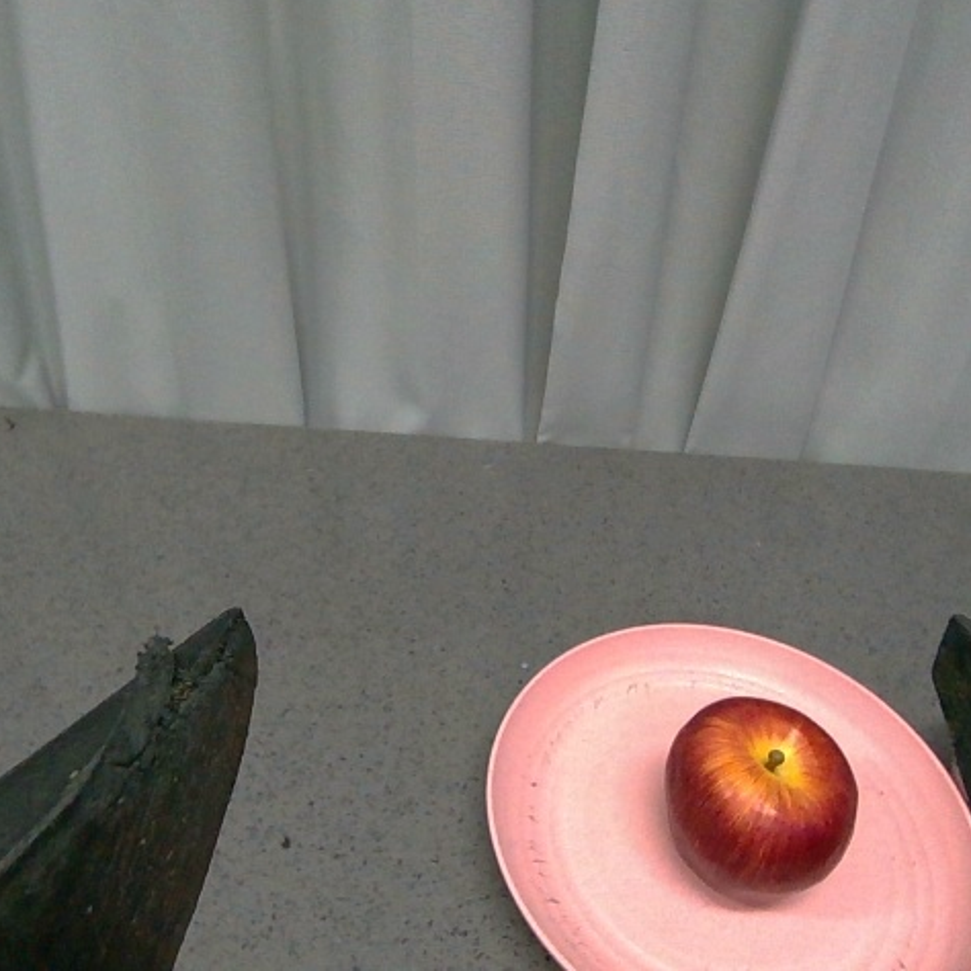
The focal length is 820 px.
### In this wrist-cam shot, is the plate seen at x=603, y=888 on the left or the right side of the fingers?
Should be right.

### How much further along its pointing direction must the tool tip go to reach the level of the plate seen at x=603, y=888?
0.147 m or so.

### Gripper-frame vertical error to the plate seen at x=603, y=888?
Go 0.268 m down.

